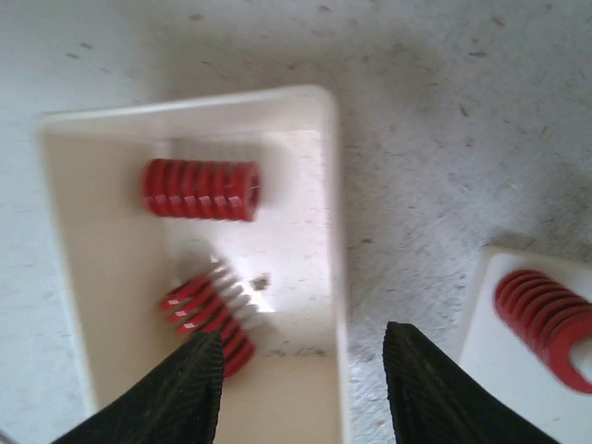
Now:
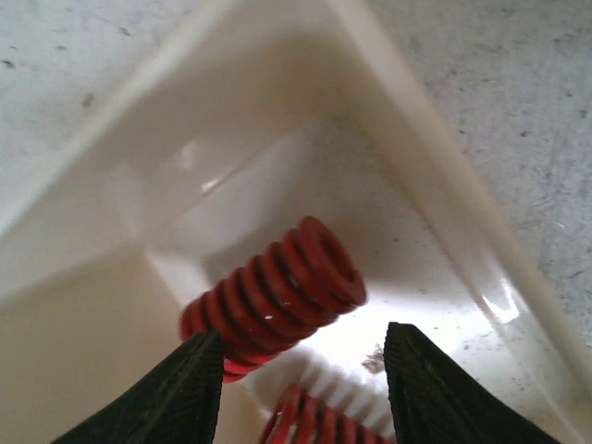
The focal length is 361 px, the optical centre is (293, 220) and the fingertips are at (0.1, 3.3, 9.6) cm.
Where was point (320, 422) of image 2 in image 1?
[207, 302]
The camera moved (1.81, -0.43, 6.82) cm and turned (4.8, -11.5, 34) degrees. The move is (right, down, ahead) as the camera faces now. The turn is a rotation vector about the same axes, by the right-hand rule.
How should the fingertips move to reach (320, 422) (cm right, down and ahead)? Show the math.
Same point in image 1: (207, 302)
Lens distortion: small
Corrected for the turn = (207, 302) rotated by (-4.8, 11.5, -34) degrees = (345, 345)
Disparity in y = 345 - 422 = -77 px
Pixels from centre = 345 - 220 = 125 px
Depth = (focal length * move down - pixels from centre * move ahead) / disparity = (361 * (-0.43) - 125 * 6.82) / (-77) = (-155.23 - 852.5) / (-77) = -1007.73 / (-77) = 13.1 cm
Right of the camera = (x - centre x) * depth / focal length = (320 - 293) * 13.1 / 361 = 1.0 cm
Down from the camera = (y - centre y) * depth / focal length = (422 - 220) * 13.1 / 361 = 7.3 cm
From the fingertips = (right, down, depth) - fingertips = (1.0, 7.3, 13.1) - (0.1, 3.3, 9.6) = (0.9, 4.0, 3.5) cm
Would closing now pinch that exact spot? no
